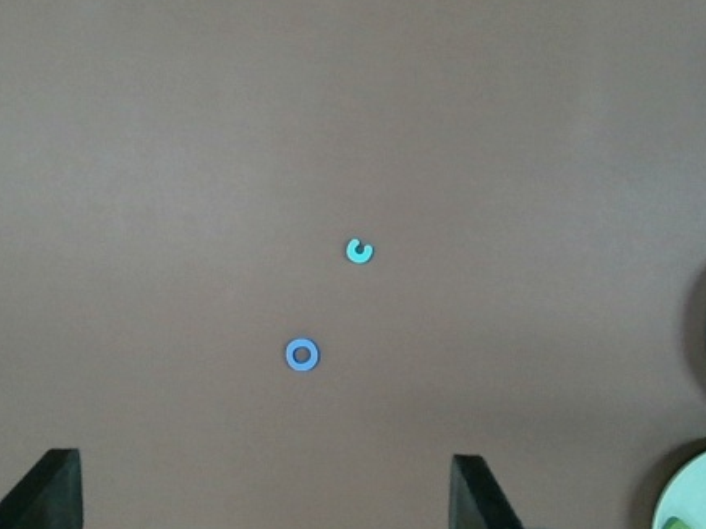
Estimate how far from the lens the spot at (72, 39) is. 24.5 in.
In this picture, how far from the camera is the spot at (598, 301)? About 25.6 in from the camera.
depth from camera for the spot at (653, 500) Maybe 25.8 in.
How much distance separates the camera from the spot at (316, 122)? I'd estimate 25.0 in.
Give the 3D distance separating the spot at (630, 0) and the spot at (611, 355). ~14.1 in
